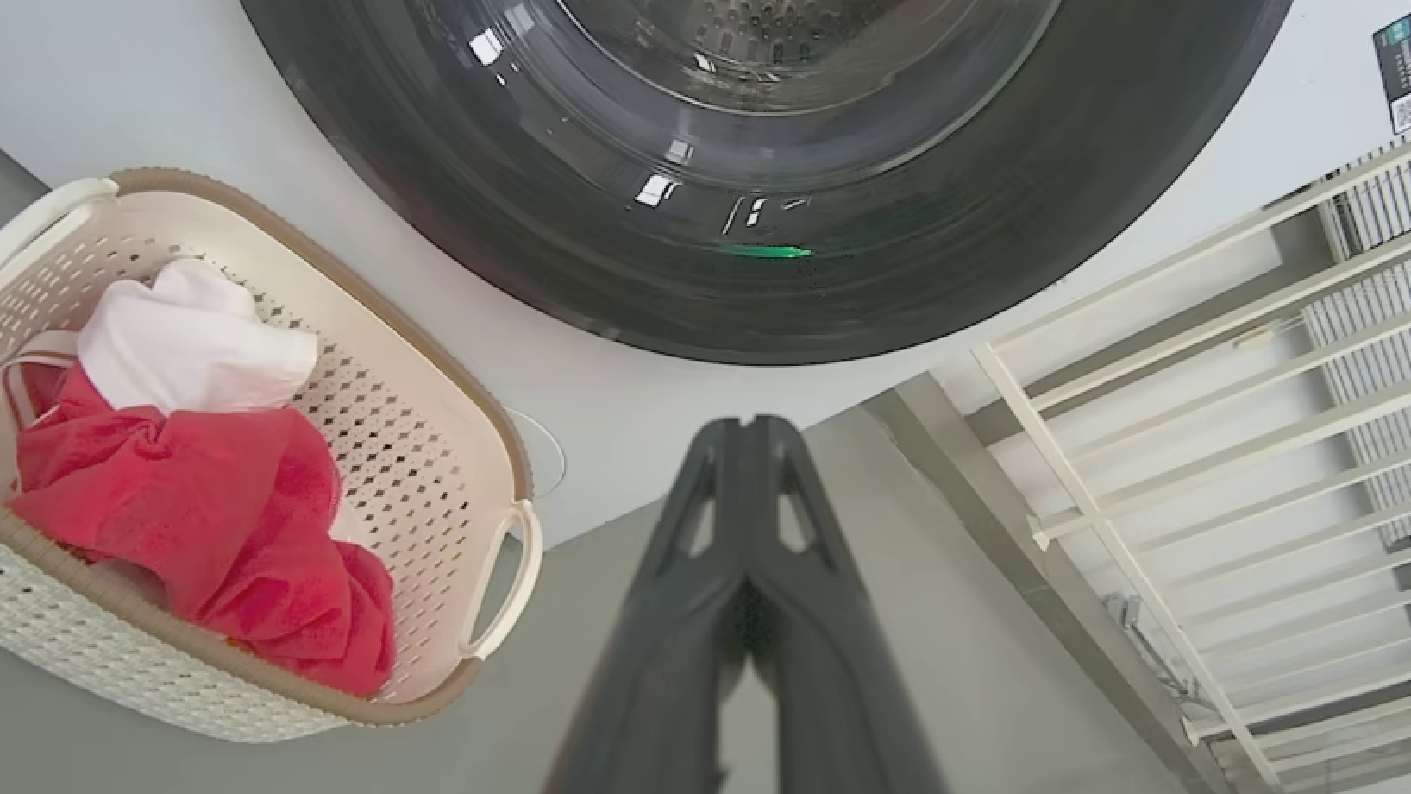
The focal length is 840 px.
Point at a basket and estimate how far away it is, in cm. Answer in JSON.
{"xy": [414, 428], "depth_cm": 54.9}
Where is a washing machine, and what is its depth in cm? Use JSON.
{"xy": [751, 23], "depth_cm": 46.2}
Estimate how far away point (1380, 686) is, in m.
2.390
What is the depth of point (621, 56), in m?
0.455
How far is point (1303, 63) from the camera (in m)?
0.436
